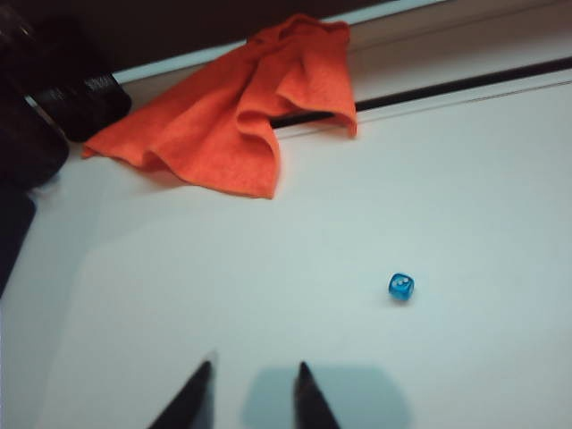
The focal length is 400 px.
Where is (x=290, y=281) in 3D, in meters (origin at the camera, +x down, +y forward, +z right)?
(0.043, 0.266, -0.002)

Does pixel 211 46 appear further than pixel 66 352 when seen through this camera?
Yes

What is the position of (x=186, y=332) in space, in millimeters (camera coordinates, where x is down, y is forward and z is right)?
(76, 265, -70)

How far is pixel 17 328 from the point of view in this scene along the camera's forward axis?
30.8 cm

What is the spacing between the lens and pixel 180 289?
0.942ft

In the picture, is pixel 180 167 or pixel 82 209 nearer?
pixel 180 167

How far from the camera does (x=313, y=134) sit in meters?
0.345

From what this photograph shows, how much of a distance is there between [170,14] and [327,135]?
0.703 feet

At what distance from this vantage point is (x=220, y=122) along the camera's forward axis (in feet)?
1.212

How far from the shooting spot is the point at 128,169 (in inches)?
15.31

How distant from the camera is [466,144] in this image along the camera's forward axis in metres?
0.293

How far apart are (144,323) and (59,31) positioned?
0.996 ft

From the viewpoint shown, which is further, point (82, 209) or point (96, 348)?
point (82, 209)

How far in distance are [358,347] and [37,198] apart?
349 millimetres

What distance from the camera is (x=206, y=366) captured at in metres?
0.228

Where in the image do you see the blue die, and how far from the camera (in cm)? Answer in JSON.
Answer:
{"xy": [401, 286], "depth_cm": 23.0}

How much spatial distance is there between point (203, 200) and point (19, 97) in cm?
21.8

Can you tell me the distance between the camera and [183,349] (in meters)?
0.259

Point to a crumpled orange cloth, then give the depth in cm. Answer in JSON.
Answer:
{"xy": [242, 117], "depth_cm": 35.2}
